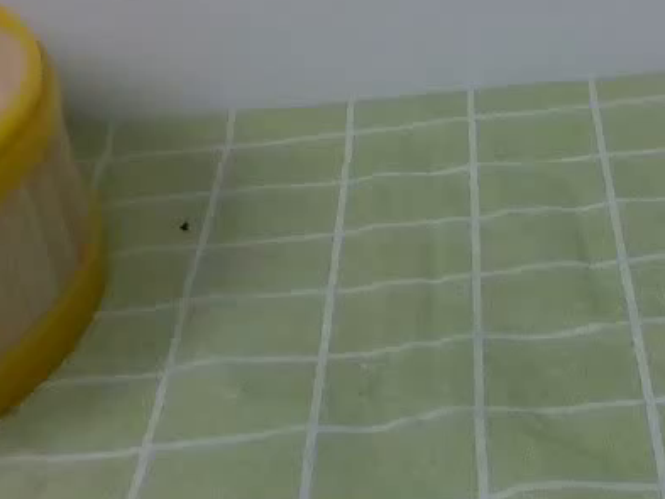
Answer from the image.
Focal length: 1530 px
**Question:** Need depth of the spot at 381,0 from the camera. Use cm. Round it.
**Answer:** 60

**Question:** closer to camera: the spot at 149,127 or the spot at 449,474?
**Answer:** spot at 449,474

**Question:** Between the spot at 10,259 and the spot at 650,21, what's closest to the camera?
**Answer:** spot at 10,259

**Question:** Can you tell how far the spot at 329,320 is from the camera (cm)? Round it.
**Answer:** 47

